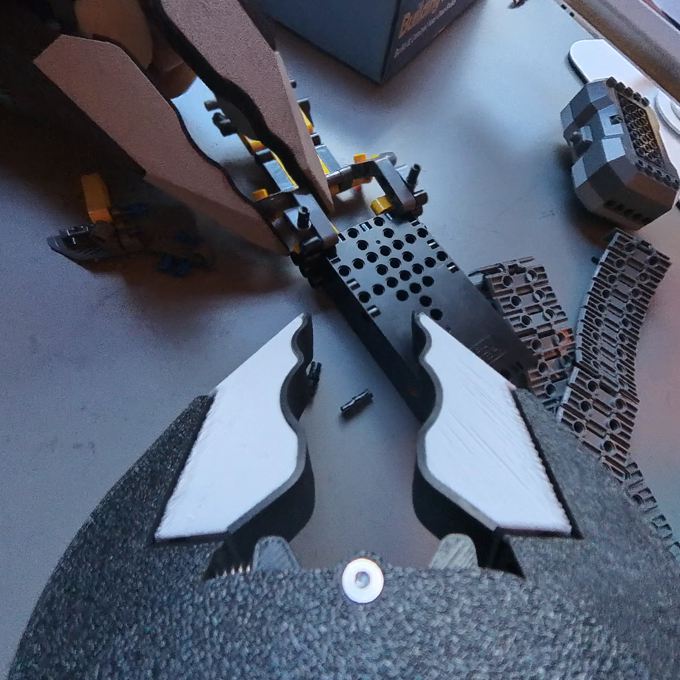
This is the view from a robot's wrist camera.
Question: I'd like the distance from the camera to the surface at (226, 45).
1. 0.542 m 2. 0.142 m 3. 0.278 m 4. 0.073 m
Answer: 2

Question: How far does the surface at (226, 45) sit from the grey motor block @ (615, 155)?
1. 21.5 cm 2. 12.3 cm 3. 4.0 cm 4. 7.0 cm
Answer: 1

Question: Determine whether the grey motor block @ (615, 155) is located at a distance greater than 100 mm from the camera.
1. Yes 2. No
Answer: 1

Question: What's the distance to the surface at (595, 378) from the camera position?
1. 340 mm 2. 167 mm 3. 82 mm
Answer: 2

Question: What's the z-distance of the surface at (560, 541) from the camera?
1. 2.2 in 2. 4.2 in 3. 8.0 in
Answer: 1

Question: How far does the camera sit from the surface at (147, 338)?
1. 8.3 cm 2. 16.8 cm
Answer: 2

